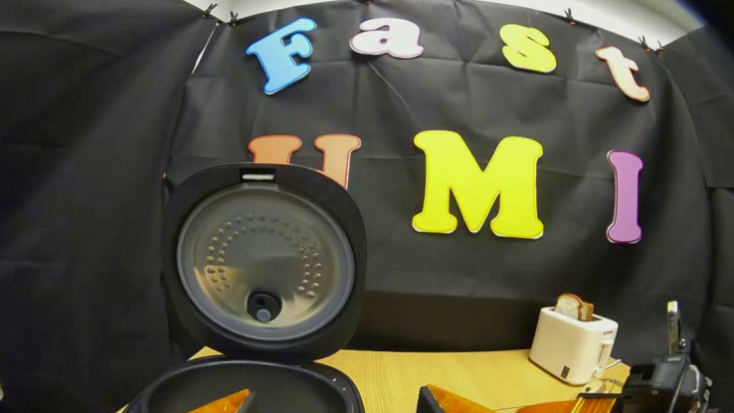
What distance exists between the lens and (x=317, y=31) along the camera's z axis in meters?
0.899

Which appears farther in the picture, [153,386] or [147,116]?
[147,116]

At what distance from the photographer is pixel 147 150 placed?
0.761 m

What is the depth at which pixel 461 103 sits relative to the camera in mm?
772

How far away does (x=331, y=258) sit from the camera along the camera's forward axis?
300mm

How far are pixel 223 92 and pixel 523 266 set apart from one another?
1028 mm

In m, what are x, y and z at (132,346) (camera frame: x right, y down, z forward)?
(-0.657, 0.412, 0.618)

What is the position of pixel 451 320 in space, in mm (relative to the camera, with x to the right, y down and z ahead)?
(213, 310, 710)

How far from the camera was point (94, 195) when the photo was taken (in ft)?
1.979

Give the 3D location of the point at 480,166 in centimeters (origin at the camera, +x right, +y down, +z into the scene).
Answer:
(27.8, -11.9, 74.0)

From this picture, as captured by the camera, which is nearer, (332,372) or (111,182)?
(332,372)

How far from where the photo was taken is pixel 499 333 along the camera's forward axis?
2.305 feet

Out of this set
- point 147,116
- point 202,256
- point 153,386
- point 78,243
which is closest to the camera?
point 153,386

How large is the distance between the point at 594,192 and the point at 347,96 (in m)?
0.717

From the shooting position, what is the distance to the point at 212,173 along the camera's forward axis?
0.261 metres

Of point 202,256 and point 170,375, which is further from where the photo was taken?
point 202,256

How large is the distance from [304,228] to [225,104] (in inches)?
31.10

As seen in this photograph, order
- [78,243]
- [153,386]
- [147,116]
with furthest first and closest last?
1. [147,116]
2. [78,243]
3. [153,386]

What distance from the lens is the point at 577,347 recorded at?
1.573ft

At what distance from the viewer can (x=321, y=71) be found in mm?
862

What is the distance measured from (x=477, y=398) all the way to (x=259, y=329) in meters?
0.435

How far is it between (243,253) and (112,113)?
782 millimetres

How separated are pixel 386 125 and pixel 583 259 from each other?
635 mm
